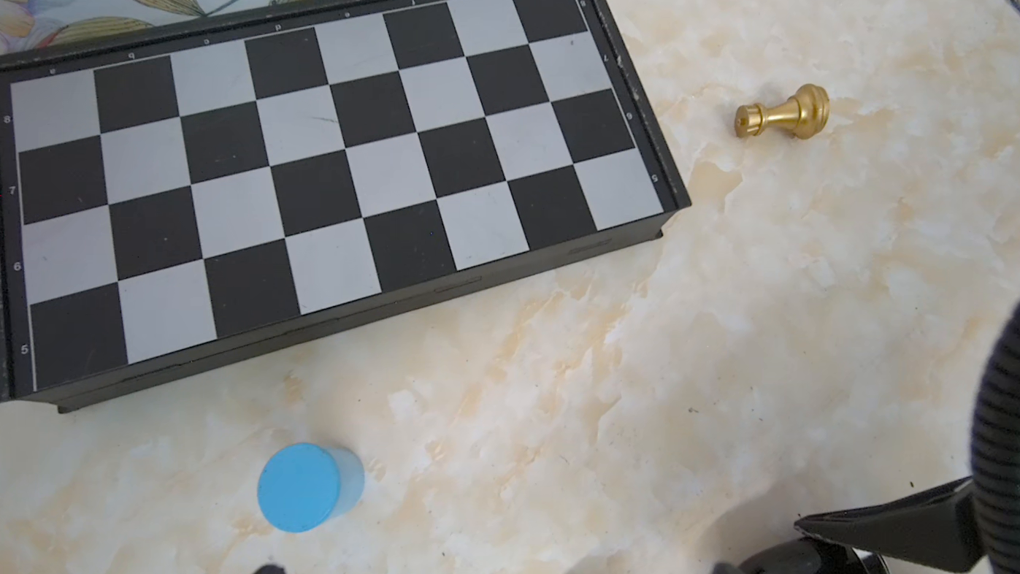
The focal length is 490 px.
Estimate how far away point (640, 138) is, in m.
0.257
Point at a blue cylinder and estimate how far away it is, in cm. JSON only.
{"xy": [307, 488], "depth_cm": 18.0}
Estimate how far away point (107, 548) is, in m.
0.220
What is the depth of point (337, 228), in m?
0.229
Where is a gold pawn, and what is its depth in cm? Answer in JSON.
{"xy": [784, 112], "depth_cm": 29.6}
